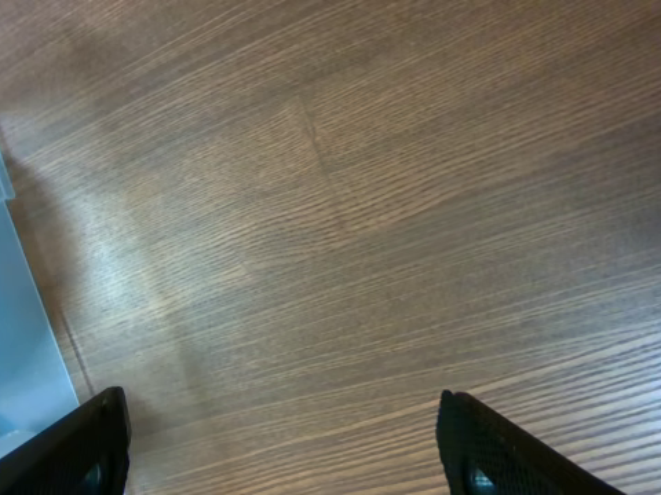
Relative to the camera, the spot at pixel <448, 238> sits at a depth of 29 cm.
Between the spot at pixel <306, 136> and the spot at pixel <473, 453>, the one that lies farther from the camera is the spot at pixel <306, 136>.
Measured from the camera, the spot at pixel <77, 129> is 31 cm away.
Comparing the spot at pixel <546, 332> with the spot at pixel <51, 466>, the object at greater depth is the spot at pixel <546, 332>.
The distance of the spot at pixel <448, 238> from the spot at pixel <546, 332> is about 8 cm.
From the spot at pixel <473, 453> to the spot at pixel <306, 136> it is 24 cm.
